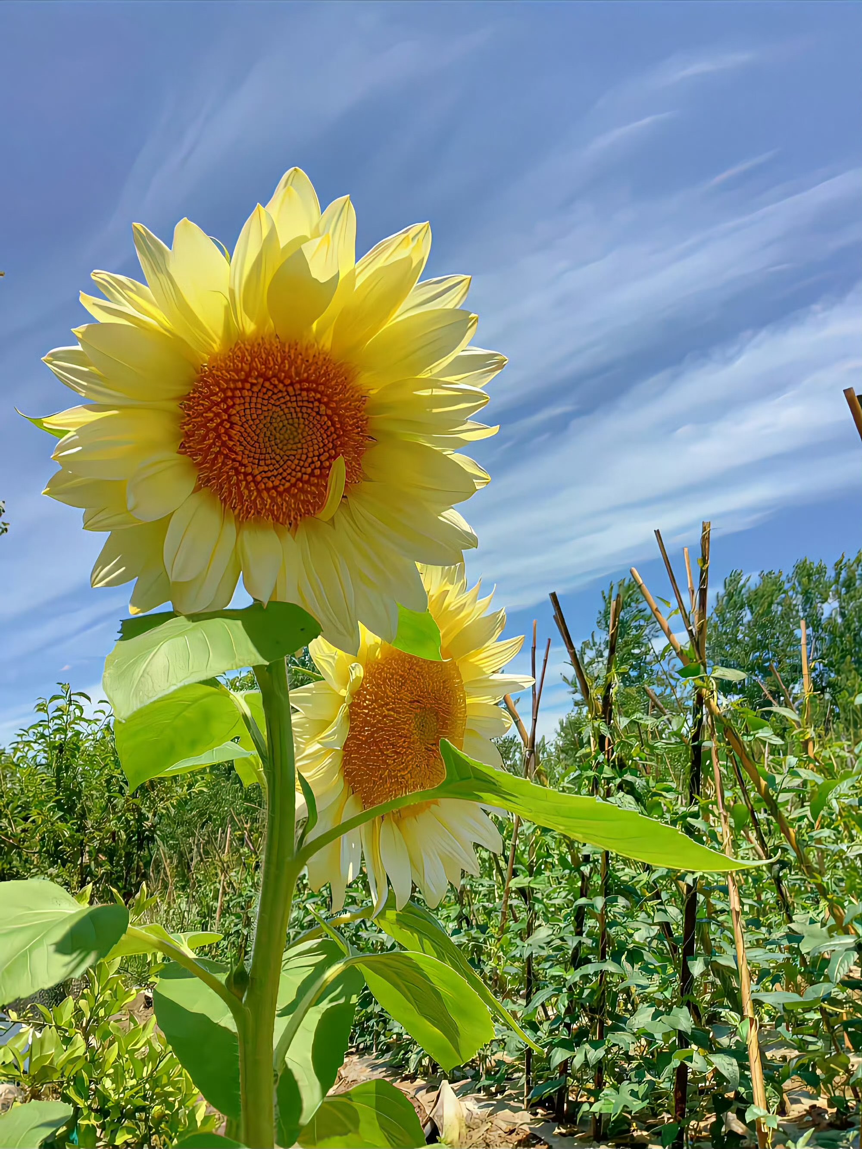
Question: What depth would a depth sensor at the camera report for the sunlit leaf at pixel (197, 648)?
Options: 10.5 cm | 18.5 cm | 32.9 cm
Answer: 32.9 cm

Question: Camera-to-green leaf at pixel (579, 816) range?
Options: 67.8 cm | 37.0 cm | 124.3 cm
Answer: 37.0 cm

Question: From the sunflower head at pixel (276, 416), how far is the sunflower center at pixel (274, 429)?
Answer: 0.5 cm

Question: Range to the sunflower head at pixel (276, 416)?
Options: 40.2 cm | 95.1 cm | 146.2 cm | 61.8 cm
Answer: 40.2 cm

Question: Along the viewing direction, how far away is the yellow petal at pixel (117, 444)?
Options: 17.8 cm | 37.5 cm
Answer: 37.5 cm

